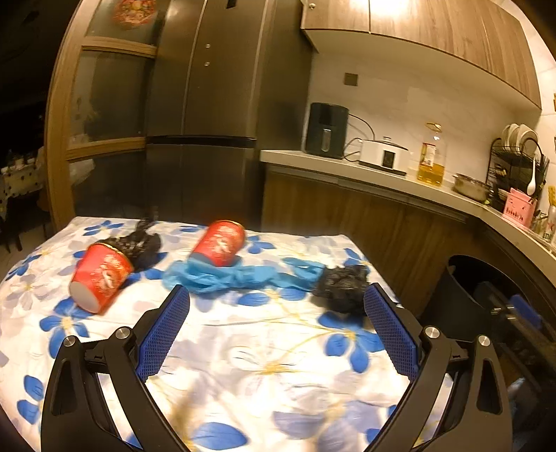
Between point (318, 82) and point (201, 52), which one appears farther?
point (318, 82)

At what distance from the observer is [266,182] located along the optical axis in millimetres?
958

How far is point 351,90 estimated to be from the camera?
1131 millimetres

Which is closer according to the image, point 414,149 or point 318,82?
point 414,149

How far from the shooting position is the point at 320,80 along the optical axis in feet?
3.872

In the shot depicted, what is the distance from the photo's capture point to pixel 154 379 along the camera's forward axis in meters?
0.141

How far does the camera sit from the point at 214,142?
838 mm

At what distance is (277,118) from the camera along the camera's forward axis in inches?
37.64

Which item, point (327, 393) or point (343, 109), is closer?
point (327, 393)

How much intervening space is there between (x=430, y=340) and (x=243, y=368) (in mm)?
180

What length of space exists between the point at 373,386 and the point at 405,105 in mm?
1438

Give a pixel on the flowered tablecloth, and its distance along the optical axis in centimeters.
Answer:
(263, 349), 20.2 centimeters

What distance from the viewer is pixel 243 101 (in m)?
0.733

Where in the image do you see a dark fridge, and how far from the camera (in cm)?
(203, 115), 81.3 cm

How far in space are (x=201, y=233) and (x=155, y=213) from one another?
35.74 inches

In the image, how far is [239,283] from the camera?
0.932ft

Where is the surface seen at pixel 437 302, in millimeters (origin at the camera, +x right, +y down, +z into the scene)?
(271, 128, 278)

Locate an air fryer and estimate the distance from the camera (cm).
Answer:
[324,130], 102.5 cm

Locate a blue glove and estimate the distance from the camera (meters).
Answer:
(228, 276), 0.279 meters

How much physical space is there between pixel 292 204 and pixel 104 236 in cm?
73.8

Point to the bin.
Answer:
(464, 291)

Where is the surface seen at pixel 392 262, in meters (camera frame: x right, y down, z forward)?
(0.493, 0.154, 0.832)
